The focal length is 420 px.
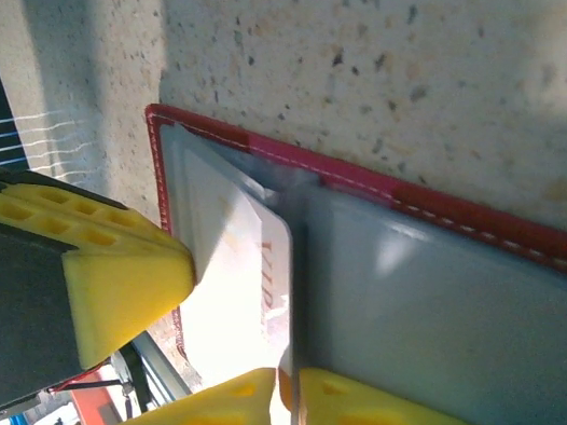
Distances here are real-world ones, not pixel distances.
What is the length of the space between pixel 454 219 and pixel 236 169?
2.16 inches

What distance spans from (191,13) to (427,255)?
83 millimetres

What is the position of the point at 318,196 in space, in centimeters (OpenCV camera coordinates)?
(0.7, -0.3, 8.1)

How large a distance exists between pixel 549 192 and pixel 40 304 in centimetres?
11.5

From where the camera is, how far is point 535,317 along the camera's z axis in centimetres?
5.3

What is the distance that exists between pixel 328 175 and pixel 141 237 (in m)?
0.075

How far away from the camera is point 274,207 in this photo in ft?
0.297

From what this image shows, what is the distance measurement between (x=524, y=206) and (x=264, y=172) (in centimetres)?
5.5

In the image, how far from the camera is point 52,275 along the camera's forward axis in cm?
10.7

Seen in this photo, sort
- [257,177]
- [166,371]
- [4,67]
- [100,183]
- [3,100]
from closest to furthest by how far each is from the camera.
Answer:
1. [257,177]
2. [100,183]
3. [166,371]
4. [4,67]
5. [3,100]

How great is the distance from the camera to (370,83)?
69 mm

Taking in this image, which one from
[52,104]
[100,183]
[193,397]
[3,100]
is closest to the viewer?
[193,397]

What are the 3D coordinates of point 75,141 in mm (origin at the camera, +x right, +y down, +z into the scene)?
(-128, -43, 260)

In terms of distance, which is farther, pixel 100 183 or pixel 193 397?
pixel 100 183

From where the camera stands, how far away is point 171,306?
0.430 feet

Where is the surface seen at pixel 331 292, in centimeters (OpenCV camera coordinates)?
(1.0, 1.6, 8.4)

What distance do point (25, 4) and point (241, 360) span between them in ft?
0.846

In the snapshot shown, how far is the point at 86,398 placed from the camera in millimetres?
657

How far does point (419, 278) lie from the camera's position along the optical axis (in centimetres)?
6.6

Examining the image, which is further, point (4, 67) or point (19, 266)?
point (4, 67)

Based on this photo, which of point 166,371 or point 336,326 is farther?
point 166,371

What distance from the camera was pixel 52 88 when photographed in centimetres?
27.0

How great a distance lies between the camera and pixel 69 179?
0.319 m
